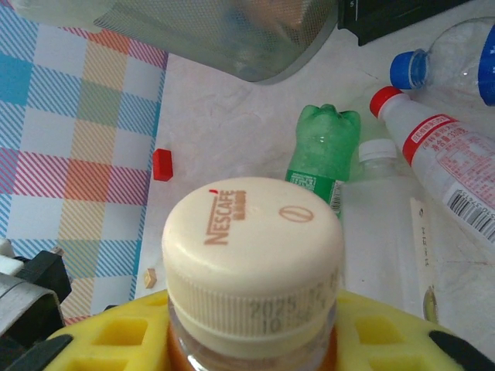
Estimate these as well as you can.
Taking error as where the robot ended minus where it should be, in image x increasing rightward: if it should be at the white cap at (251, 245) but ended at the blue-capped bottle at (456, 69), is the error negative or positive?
Positive
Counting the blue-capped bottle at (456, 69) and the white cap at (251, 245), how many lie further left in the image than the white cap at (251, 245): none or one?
None
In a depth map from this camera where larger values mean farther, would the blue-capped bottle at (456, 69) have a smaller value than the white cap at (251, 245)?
No
